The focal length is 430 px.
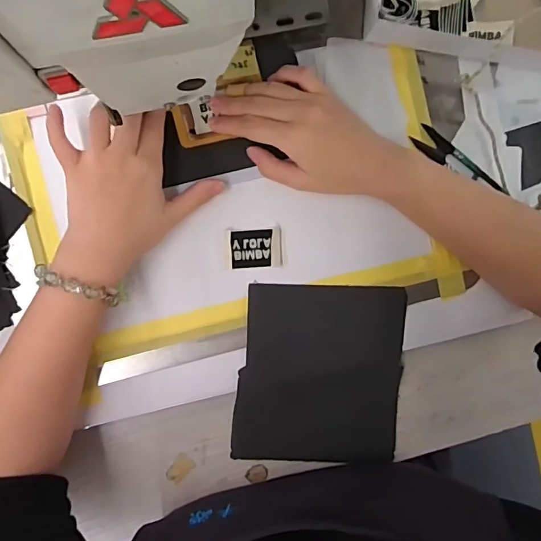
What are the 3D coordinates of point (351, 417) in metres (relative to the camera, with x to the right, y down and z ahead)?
(0.076, 0.137, 0.404)

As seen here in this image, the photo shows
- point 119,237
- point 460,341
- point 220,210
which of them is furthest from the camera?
point 460,341

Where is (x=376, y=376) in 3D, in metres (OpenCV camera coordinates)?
(0.097, 0.097, 0.399)

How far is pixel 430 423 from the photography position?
1.380ft

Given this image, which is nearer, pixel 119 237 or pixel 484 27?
pixel 119 237

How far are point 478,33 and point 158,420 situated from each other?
452 millimetres

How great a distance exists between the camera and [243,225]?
375 millimetres

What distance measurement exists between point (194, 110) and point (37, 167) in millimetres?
139

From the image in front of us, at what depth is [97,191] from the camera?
32.6 centimetres

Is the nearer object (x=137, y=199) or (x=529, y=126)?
(x=137, y=199)

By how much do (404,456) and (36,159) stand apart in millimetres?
425

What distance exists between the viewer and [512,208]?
34.9 cm

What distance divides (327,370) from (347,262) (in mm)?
101

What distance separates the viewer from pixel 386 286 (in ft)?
1.262

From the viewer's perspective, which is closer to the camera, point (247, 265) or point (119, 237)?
point (119, 237)

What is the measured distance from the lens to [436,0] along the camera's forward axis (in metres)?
0.369

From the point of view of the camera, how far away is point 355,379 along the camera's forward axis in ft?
1.311

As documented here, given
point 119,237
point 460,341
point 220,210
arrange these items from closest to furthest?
point 119,237, point 220,210, point 460,341

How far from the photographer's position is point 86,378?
0.358 metres

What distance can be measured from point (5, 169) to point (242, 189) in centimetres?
19.6

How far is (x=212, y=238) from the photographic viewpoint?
37.2 centimetres

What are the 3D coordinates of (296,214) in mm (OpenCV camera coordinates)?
(23, -49, 381)

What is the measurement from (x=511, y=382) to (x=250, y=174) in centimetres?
31.8
